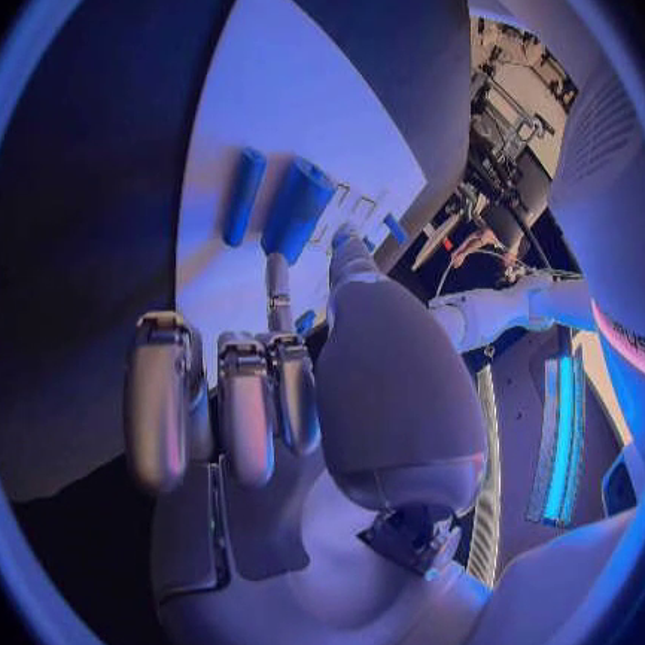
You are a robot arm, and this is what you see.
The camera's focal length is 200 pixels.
[request] Camera distance of the spot at pixel (203,264)? Use metres. Just the number.
[reply] 0.129
[request] Which lies at the greater depth: the spot at pixel (289,121) or the spot at pixel (429,122)?
[reply] spot at pixel (429,122)
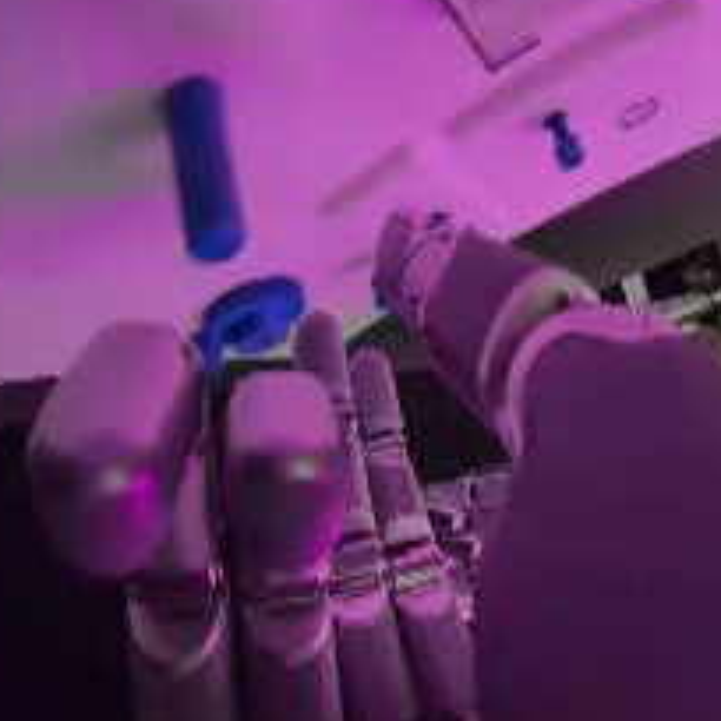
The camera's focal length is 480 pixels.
[request] Camera distance of the spot at pixel (694,157)? Use metres. Just the number.
[reply] 0.273
[request] Which lies at the greater depth: the spot at pixel (249,337) or the spot at pixel (217,111)?
[reply] spot at pixel (249,337)
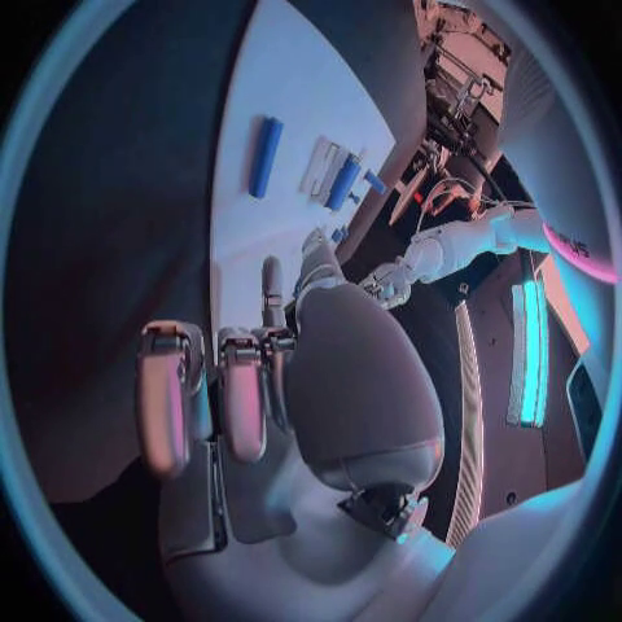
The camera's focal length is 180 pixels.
[request] Camera distance of the spot at pixel (263,167)? Use metres. Just the number.
[reply] 0.108
[request] Which lies at the greater depth: the spot at pixel (311,123) or the spot at pixel (290,279)?
[reply] spot at pixel (290,279)
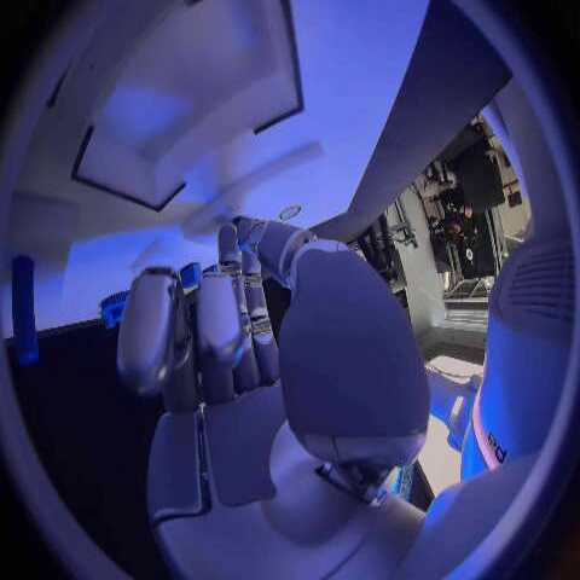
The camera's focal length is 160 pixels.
[request] Camera distance of the spot at pixel (192,239)? Use metres. Just the number.
[reply] 0.121
